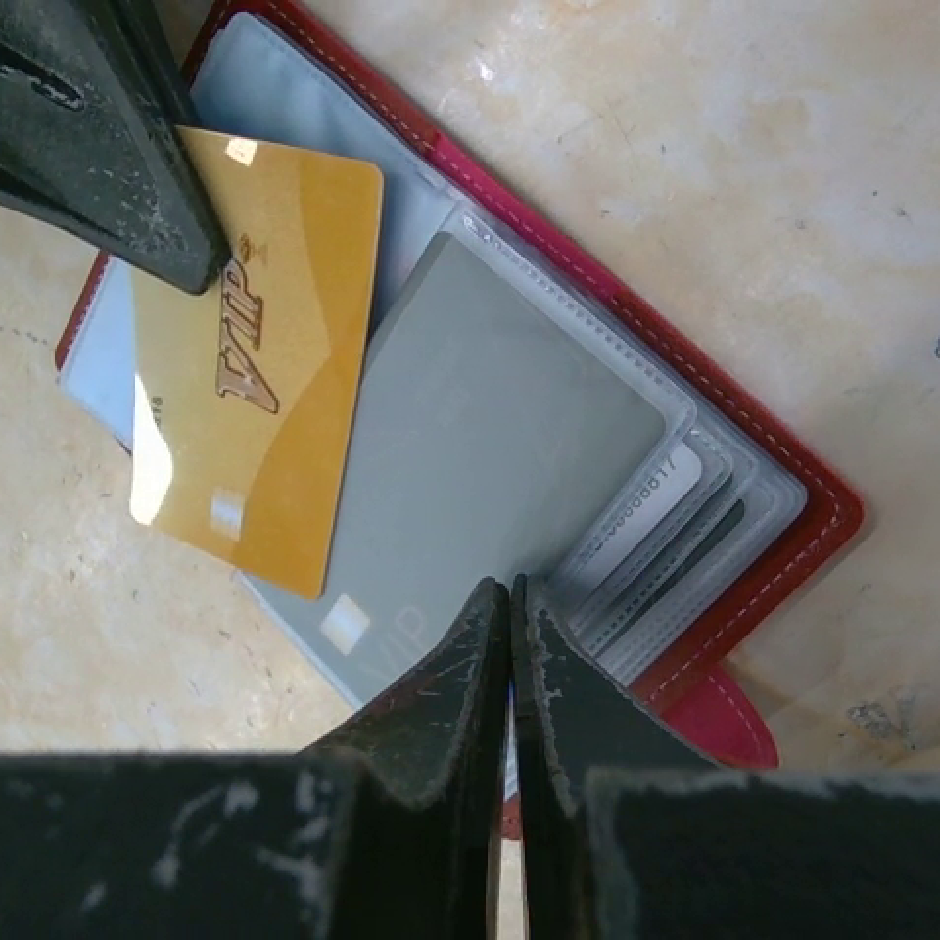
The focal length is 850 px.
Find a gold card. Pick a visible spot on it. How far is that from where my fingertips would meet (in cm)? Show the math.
Where the fingertips would meet: pixel (512, 593), depth ≈ 14.9 cm
Gold card: pixel (249, 351), depth ≈ 16.5 cm
Forward = object depth - fingertip depth = 16.5 - 14.9 = 1.6 cm
Right of the fingertips ≈ -5.2 cm
Down from the fingertips ≈ -4.5 cm
Distance = √(forward² + right² + down²) = √(1.6² + (-5.2)² + (-4.5)²) = 7.1 cm
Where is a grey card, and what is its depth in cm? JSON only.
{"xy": [502, 439], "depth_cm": 14.8}
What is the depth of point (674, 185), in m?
0.144
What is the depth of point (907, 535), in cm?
14.1
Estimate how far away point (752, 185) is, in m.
0.140
